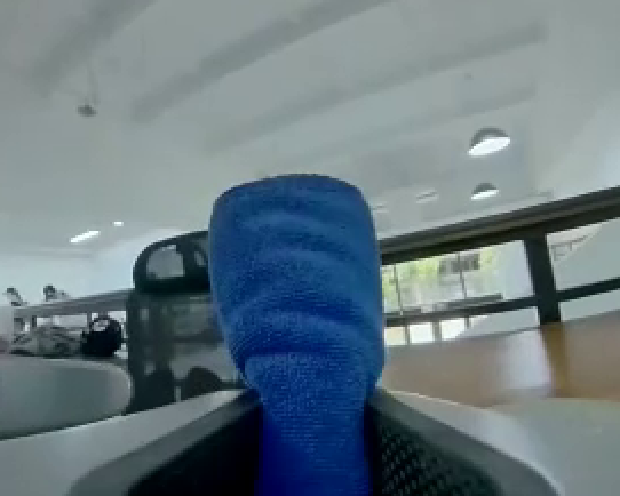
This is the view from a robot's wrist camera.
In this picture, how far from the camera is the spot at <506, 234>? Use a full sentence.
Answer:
The distance between the camera and the spot at <506, 234> comes out to 0.80 m.
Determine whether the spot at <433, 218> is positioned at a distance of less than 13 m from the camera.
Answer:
yes
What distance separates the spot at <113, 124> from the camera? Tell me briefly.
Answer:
The spot at <113, 124> is at a depth of 4.09 m.
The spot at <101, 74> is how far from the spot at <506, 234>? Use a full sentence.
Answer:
The straight-line distance between the spot at <506, 234> and the spot at <101, 74> is 4.15 m.
